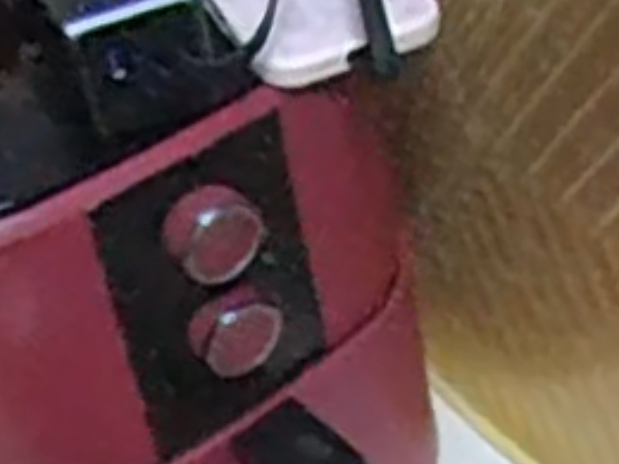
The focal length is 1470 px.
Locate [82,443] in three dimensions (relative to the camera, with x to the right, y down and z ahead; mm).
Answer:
(-88, 83, 605)

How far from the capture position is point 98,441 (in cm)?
60.3

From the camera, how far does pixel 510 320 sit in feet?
2.39

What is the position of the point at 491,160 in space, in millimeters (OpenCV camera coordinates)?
(83, -32, 668)

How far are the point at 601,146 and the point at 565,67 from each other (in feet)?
0.12

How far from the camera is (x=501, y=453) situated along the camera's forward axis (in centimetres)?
79.9

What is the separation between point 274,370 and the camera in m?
0.64

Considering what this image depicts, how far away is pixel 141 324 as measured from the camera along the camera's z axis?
62.1 centimetres

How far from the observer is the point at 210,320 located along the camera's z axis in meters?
0.60

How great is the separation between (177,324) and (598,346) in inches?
7.66

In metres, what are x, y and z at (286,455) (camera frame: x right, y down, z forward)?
(-0.008, 0.091, 0.612)

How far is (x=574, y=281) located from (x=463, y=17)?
0.13 metres

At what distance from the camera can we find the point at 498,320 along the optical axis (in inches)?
29.03

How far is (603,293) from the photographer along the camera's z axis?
0.65 meters

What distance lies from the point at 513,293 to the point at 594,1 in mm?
206

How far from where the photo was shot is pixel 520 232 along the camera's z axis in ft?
2.23

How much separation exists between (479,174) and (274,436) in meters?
0.16

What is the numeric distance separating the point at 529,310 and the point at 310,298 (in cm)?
13.7
